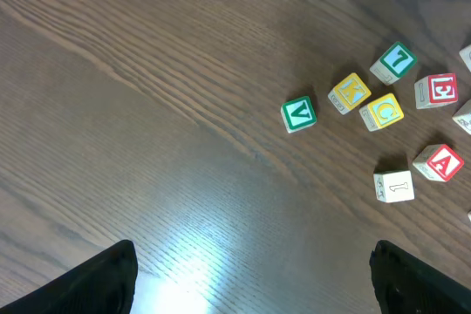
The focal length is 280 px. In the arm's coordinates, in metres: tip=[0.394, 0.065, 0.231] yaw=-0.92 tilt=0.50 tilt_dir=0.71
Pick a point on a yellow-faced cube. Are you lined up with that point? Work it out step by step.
Yellow-faced cube: pixel (349, 94)
Going straight down, the gripper lands at: (257, 194)
Gap right in the image ≈ 0.097 m
Gap up in the image ≈ 0.109 m
Image right, in the arm's axes = (cos(yaw), sin(yaw)) = (cos(-0.92), sin(-0.92)) = (0.606, -0.796)
Image up, in the arm's axes = (-sin(yaw), cos(yaw)) = (0.796, 0.606)
Move = gap right * image right + gap up * image up = 0.097 * (0.606, -0.796) + 0.109 * (0.796, 0.606) = (0.146, -0.011) m
New position = tip + move = (0.394, 0.065) + (0.146, -0.011) = (0.540, 0.054) m
Distance to move = sqrt(0.146^2 + (-0.011)^2) = 0.146 m
Lined up (within 0.02 m)? 0.146 >= 0.02, so no
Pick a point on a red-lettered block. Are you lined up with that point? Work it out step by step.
Red-lettered block: pixel (438, 161)
Going straight down, the gripper lands at: (257, 194)
Gap right in the image ≈ 0.189 m
Gap up in the image ≈ 0.039 m
Image right, in the arm's axes = (cos(yaw), sin(yaw)) = (cos(-0.92), sin(-0.92)) = (0.606, -0.796)
Image up, in the arm's axes = (-sin(yaw), cos(yaw)) = (0.796, 0.606)
Move = gap right * image right + gap up * image up = 0.189 * (0.606, -0.796) + 0.039 * (0.796, 0.606) = (0.146, -0.127) m
New position = tip + move = (0.394, 0.065) + (0.146, -0.127) = (0.540, -0.062) m
Distance to move = sqrt(0.146^2 + (-0.127)^2) = 0.194 m
Lined up (within 0.02 m)? 0.194 >= 0.02, so no
